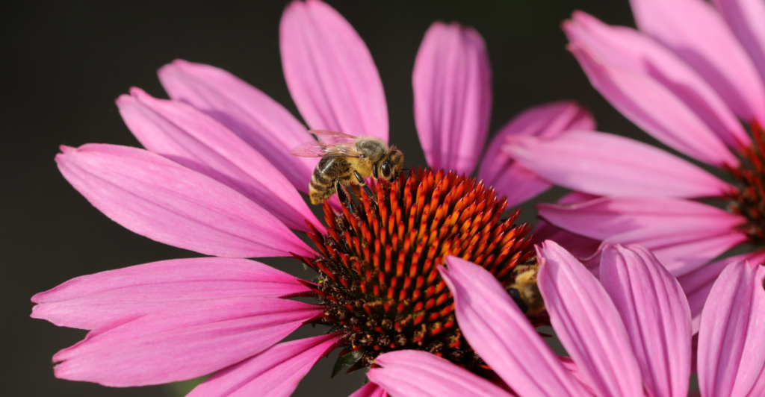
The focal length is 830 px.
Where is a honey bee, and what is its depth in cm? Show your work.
Location: (348, 162)
Opposite edges: (290, 154), (403, 159)
Size in the image = sqrt((403 - 290)^2 + (159 - 154)^2) = 113 px
Physical size ≈ 1.5 cm
Depth = focal length * physical size / size in the image = 830 * 1.5 / 113 = 11.0 cm
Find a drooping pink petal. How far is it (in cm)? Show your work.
Location: (158, 289)
Opposite edges: (33, 307), (295, 277)
Size in the image = sqrt((295 - 33)^2 + (307 - 277)^2) = 264 px
Physical size ≈ 2.9 cm
Depth = focal length * physical size / size in the image = 830 * 2.9 / 264 = 9.1 cm
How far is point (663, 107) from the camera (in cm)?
11.9
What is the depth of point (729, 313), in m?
0.090
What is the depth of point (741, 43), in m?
0.129
